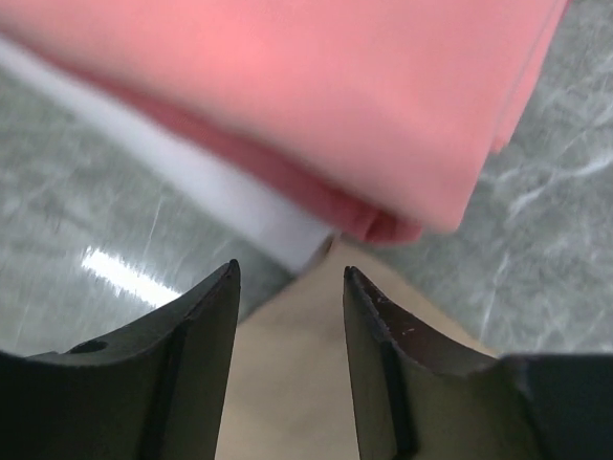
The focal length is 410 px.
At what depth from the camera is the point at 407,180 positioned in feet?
0.395

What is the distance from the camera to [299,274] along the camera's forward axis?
19.9cm

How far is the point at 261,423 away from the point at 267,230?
105mm

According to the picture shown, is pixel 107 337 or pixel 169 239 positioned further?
pixel 169 239

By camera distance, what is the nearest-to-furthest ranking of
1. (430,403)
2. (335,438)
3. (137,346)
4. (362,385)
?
(430,403) → (137,346) → (362,385) → (335,438)

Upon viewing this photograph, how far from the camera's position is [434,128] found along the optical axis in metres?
0.119

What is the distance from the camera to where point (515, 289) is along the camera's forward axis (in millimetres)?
210

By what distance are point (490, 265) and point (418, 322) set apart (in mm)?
131

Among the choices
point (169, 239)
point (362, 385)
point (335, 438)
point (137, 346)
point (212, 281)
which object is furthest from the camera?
point (335, 438)

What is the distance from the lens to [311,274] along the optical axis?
200 mm

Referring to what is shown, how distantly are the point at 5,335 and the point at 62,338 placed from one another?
2.6 centimetres

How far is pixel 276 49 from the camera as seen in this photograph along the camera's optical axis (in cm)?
11.4

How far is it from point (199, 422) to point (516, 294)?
6.92 inches

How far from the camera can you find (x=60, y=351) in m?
0.194

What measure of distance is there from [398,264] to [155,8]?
0.148 metres

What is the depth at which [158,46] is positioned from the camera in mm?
112

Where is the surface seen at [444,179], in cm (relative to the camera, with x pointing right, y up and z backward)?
(4.1, 1.5, -12.2)

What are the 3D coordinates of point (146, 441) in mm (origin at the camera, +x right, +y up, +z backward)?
(-27, -35, -68)

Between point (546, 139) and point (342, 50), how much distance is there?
0.452ft

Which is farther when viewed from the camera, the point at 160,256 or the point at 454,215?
the point at 160,256

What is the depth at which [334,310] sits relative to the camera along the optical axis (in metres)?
0.202

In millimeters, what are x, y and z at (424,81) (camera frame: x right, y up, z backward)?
(35, 44, -119)

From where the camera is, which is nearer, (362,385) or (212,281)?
(362,385)
